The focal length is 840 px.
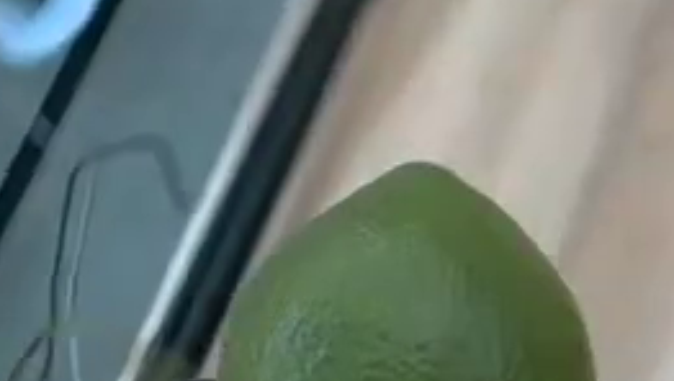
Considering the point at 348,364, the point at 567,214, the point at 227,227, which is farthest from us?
the point at 227,227

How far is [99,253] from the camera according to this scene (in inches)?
60.53

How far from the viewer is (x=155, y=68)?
1.635 metres

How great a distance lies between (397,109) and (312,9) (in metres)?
0.065

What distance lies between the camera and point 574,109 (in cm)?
35.7

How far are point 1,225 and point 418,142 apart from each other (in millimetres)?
1467

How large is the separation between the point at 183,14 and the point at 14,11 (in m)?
0.412

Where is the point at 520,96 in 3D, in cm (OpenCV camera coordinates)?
(7.9, -4.0, 36.8)

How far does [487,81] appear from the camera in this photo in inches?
14.85

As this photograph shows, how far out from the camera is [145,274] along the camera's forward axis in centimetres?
148.0

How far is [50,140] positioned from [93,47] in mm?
210

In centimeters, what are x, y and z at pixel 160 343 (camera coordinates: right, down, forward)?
(-8.1, 7.1, 37.7)

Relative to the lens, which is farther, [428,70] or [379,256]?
[428,70]

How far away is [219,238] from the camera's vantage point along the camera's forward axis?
0.384 m

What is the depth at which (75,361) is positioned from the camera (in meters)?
1.478

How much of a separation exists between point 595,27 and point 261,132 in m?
0.155

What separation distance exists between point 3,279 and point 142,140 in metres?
0.391

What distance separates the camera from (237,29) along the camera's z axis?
158.7 centimetres

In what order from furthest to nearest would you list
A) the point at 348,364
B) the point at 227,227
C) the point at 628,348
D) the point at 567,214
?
the point at 227,227 > the point at 567,214 > the point at 628,348 > the point at 348,364

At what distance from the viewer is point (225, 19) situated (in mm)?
1608

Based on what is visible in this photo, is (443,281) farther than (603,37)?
No

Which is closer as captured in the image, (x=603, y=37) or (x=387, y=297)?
(x=387, y=297)

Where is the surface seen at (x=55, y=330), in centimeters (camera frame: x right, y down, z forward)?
(-52.3, 26.0, 151.5)
